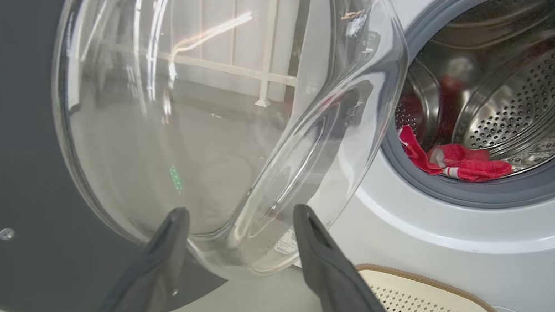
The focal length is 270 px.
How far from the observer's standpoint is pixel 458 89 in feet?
2.18

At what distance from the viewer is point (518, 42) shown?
0.58 metres

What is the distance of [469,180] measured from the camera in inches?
19.06

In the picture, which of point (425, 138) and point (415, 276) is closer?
point (415, 276)

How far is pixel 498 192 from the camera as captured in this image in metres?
0.43

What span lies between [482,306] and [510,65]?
0.49 metres

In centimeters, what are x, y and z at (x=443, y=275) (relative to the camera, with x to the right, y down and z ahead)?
(29.0, 20.9, 49.0)

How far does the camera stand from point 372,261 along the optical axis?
526 millimetres

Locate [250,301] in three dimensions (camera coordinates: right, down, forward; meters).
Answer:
(-0.053, 0.288, 0.523)

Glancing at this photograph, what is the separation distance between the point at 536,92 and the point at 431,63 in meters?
0.22

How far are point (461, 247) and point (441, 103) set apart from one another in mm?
367

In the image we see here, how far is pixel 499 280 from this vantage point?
459mm

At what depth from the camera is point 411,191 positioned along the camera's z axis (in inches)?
18.21

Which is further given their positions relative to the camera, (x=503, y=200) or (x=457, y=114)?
(x=457, y=114)

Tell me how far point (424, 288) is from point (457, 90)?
1.477 ft

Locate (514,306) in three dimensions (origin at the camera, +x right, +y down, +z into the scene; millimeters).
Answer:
(403, 255, 470)

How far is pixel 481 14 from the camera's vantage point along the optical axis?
1.838 feet

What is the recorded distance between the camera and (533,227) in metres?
0.42

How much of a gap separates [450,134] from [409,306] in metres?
0.42

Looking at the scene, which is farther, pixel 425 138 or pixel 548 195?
pixel 425 138

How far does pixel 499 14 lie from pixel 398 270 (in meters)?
0.53
